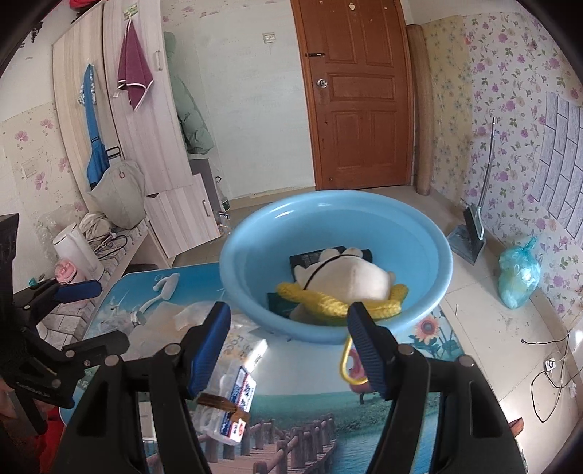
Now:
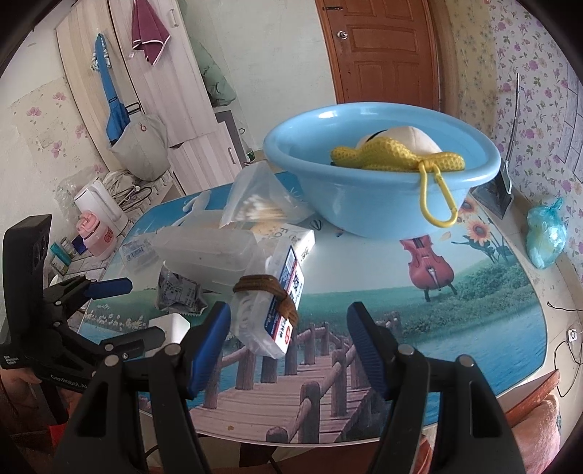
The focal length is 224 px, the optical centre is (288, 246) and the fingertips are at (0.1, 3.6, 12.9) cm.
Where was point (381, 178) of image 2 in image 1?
[313, 335]
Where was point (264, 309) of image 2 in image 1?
[219, 421]
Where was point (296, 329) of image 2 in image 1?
[249, 423]
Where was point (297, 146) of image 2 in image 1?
[256, 249]
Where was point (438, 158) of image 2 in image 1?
[372, 310]
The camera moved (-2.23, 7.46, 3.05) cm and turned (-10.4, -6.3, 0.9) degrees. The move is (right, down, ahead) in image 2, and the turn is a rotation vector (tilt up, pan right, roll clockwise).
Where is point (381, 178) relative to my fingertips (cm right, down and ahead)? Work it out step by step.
Same point in image 1: (313, 335)
Lens distortion: too large to triangulate
Depth by eye: about 12.1 cm
Right of the camera: about 5.5 cm
Down from the camera: about -4.0 cm
From the fingertips = (right, down, depth) - fingertips = (5.5, -4.0, 12.1) - (0.1, 3.6, 12.9) = (5.4, -7.6, -0.8) cm
Would closing now pinch that exact spot? no
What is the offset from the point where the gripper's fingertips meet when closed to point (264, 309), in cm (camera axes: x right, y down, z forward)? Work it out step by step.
Same point in image 1: (219, 421)
Lens distortion: too large to triangulate
Depth by eye: about 12.6 cm
Right of the camera: about -1.4 cm
Down from the camera: about 3.7 cm
From the fingertips = (right, down, depth) - fingertips = (-1.4, 3.7, 12.6) - (0.1, 3.6, 12.9) = (-1.5, 0.1, -0.3) cm
Would closing now pinch that exact spot? yes
